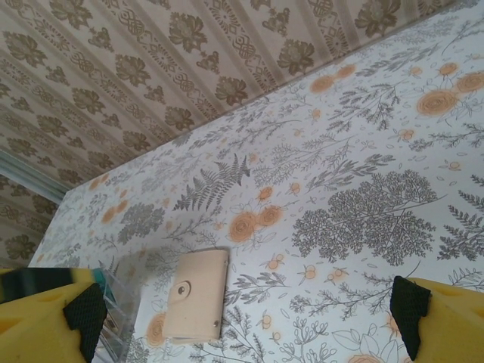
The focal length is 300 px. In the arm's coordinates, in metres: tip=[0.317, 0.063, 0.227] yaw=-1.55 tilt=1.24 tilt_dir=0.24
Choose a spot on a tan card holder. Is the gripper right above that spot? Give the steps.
Tan card holder: pixel (195, 298)
Going straight down, the gripper lands: below the picture
Offset right in the picture ≈ -0.197 m
Offset up in the picture ≈ 0.102 m
Picture right, in the arm's axes = (cos(yaw), sin(yaw)) = (cos(-1.55), sin(-1.55)) = (0.021, -1.000)
Picture up, in the arm's axes = (-sin(yaw), cos(yaw)) = (1.000, 0.021)
Move = offset right × picture right + offset up × picture up = -0.197 × (0.021, -1.000) + 0.102 × (1.000, 0.021) = (0.098, 0.199) m
New position = tip + move = (0.317, 0.063) + (0.098, 0.199) = (0.415, 0.262) m
Length of the move = √(0.098² + 0.199²) = 0.222 m
Lined up (within 0.02 m)? 0.222 ≥ 0.02, so no
